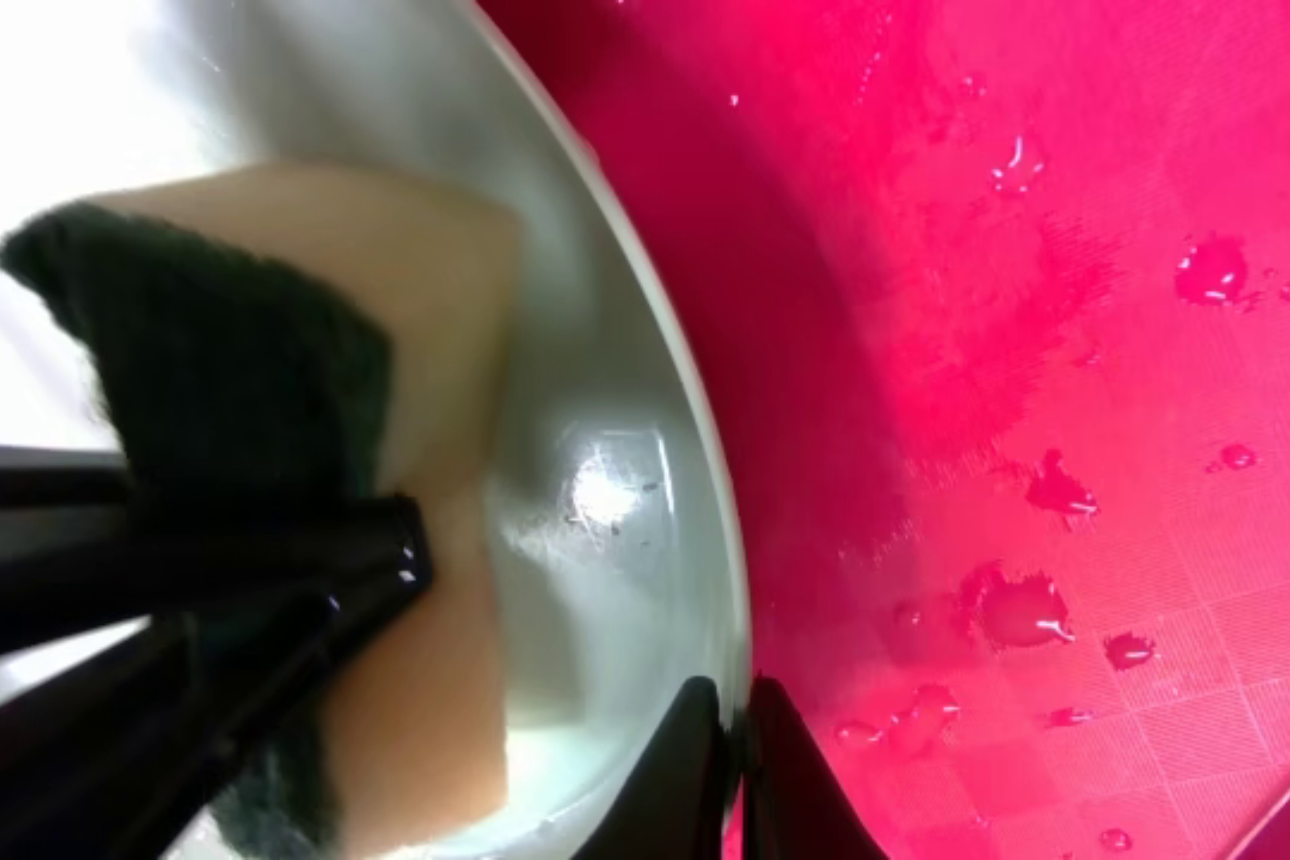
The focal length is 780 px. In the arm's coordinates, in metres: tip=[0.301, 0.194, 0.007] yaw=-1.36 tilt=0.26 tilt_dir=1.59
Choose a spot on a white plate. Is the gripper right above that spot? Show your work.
White plate: at (134, 91)
Where the gripper would land: (755, 644)
Gap right in the image: about -0.089 m
Gap up in the image: about 0.070 m
Image right, in the arm's axes = (cos(yaw), sin(yaw)) = (cos(-1.36), sin(-1.36)) = (0.209, -0.978)
Image up, in the arm's axes = (-sin(yaw), cos(yaw)) = (0.978, 0.209)
Move = gap right * image right + gap up * image up = -0.089 * (0.209, -0.978) + 0.070 * (0.978, 0.209) = (0.050, 0.102) m
Goal = tip + move = (0.301, 0.194) + (0.050, 0.102) = (0.351, 0.296) m
Distance to move = sqrt(0.050^2 + 0.102^2) = 0.114 m
Lined up (within 0.02 m)? 0.114 >= 0.02, so no
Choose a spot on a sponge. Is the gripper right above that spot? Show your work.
Sponge: at (278, 295)
Where the gripper would land: (755, 644)
Gap right in the image: about -0.044 m
Gap up in the image: about 0.050 m
Image right, in the arm's axes = (cos(yaw), sin(yaw)) = (cos(-1.36), sin(-1.36)) = (0.209, -0.978)
Image up, in the arm's axes = (-sin(yaw), cos(yaw)) = (0.978, 0.209)
Move = gap right * image right + gap up * image up = -0.044 * (0.209, -0.978) + 0.050 * (0.978, 0.209) = (0.040, 0.053) m
Goal = tip + move = (0.301, 0.194) + (0.040, 0.053) = (0.341, 0.247) m
Distance to move = sqrt(0.040^2 + 0.053^2) = 0.066 m
Lined up (within 0.02 m)? 0.066 >= 0.02, so no
